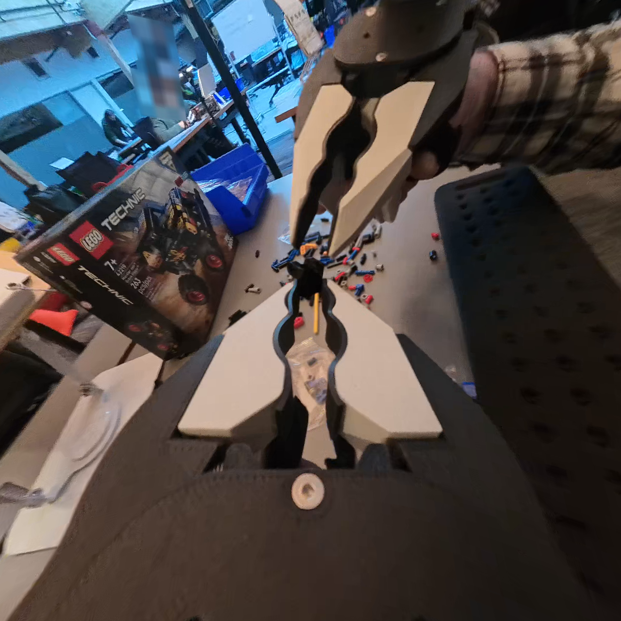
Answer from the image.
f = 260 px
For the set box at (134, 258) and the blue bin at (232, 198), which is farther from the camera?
The blue bin.

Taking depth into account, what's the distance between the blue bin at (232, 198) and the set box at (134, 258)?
~0.245 m.

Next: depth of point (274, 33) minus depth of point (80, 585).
~4.166 m.

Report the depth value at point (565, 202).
~1.095 m.

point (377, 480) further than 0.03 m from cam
Yes.

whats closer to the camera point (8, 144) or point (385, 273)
Point (385, 273).

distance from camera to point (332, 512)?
~0.047 m.

